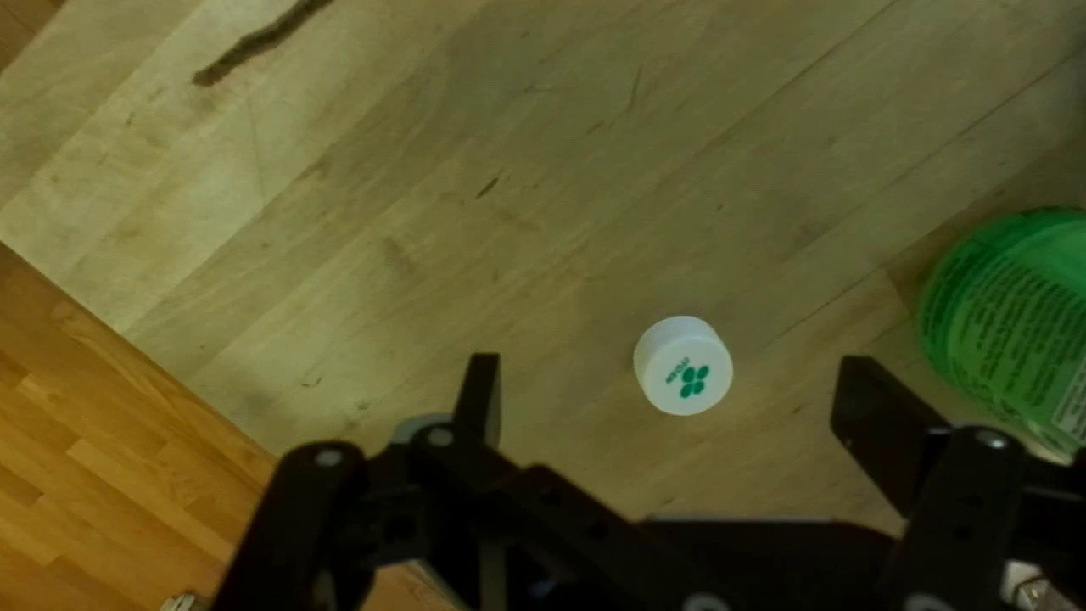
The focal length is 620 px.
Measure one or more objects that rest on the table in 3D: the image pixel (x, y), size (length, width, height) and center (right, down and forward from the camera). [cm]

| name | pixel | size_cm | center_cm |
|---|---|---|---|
| white bottle cap | [682, 366] | [2.9, 2.9, 1.6] | [4.5, 1.8, 20.4] |

